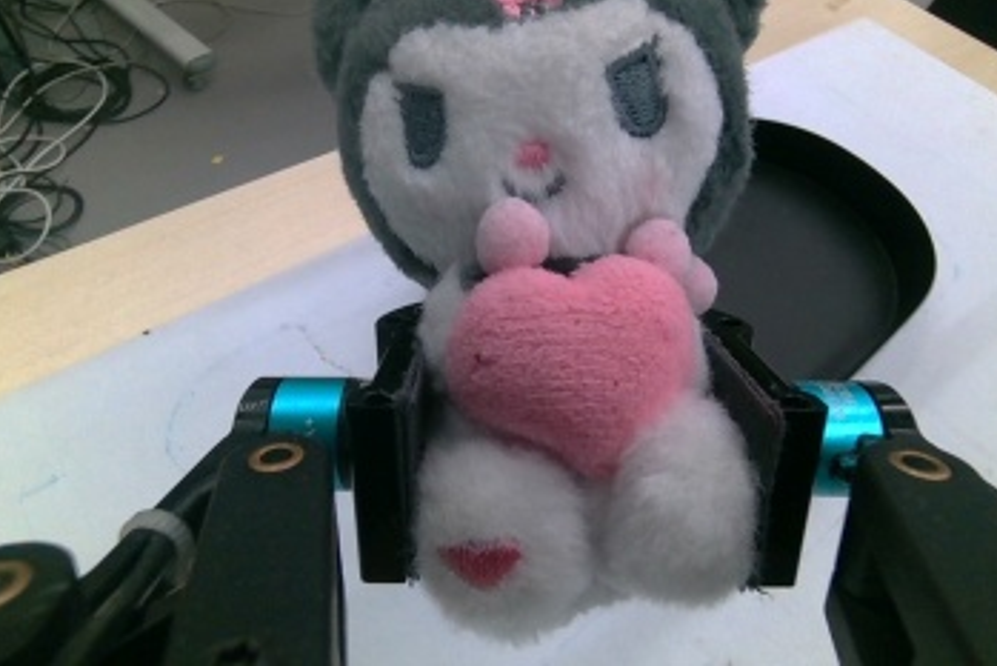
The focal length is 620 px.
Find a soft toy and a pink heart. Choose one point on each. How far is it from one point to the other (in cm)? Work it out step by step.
Soft toy: at (541, 95), depth ≈ 6.4 cm
Pink heart: at (569, 344), depth ≈ 5.9 cm
Gap in the image plane ≈ 2.6 cm
Depth gap = 6.4 - 5.9 = 0.5 cm
Straight-line distance = √(gap in the image plane² + depth gap²) = √(2.6² + 0.5²) = 2.6 cm
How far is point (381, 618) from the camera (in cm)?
22.2
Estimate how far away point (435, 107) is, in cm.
6.8
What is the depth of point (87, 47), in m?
1.409
